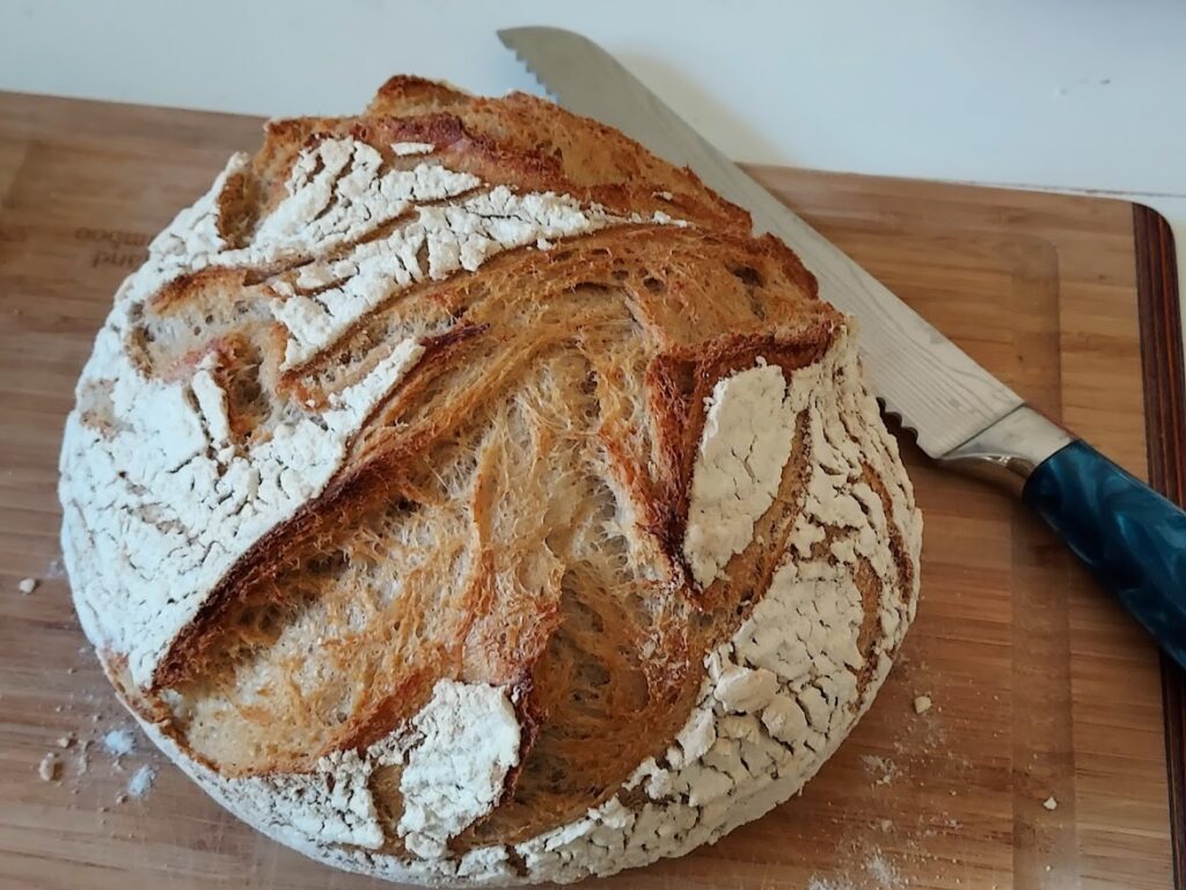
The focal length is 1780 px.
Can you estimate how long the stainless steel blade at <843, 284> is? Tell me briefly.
Around 19.0 cm long.
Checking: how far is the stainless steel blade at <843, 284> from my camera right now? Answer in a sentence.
That's 54.7 cm.
